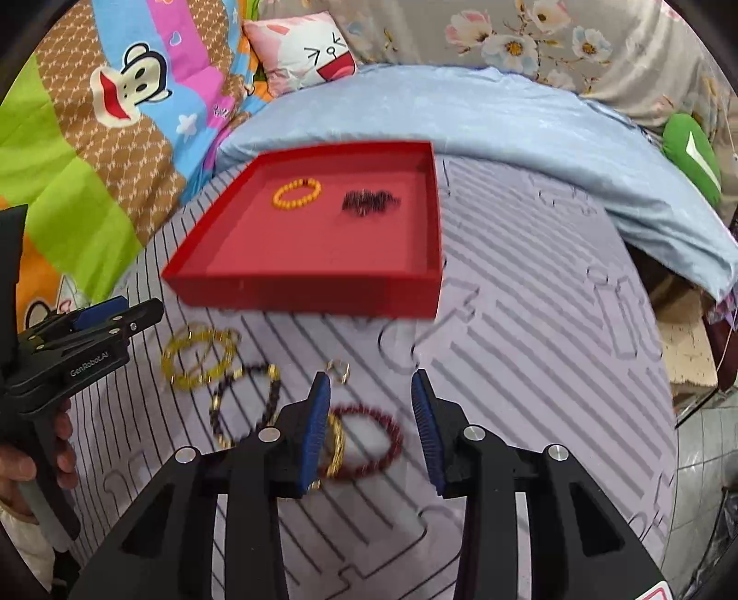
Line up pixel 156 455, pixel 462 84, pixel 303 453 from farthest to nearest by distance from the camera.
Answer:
pixel 462 84
pixel 156 455
pixel 303 453

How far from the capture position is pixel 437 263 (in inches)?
7.46

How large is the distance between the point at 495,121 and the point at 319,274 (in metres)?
0.474

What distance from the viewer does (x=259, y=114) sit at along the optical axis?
0.568 m

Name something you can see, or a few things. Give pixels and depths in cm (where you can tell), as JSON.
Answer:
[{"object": "gold bangle", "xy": [337, 441]}, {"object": "striped foam mat", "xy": [531, 369], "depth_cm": 18.1}, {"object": "orange bead bracelet", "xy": [296, 193]}, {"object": "dark red bead bracelet", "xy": [369, 441]}, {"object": "tiled floor", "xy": [706, 462]}, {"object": "red tray", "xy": [300, 293], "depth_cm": 20.4}]

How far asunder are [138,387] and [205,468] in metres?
0.232

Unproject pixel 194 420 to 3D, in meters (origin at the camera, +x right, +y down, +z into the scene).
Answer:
(-0.140, 0.087, 0.184)

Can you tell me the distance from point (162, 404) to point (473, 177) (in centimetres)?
43.9

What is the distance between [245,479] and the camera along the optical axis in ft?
0.183

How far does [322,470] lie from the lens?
15.9 centimetres

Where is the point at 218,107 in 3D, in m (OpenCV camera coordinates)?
(-0.352, -0.471, 0.470)

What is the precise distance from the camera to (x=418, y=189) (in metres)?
0.324

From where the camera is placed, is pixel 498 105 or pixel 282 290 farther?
pixel 498 105

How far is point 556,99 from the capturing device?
0.595 m

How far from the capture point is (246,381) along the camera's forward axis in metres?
0.201

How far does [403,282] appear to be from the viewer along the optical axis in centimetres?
17.9

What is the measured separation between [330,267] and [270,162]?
226mm

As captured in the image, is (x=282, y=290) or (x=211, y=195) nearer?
(x=282, y=290)
